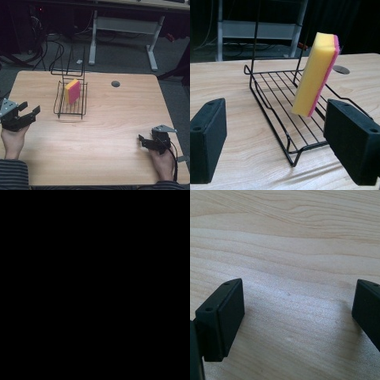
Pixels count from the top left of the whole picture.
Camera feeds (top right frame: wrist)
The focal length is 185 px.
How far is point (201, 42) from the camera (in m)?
1.799
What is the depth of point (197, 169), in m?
0.072
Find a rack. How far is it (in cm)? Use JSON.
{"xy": [281, 98], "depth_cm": 37.2}
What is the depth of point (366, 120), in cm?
7.7
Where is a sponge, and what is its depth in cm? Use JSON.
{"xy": [315, 74], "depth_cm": 23.8}
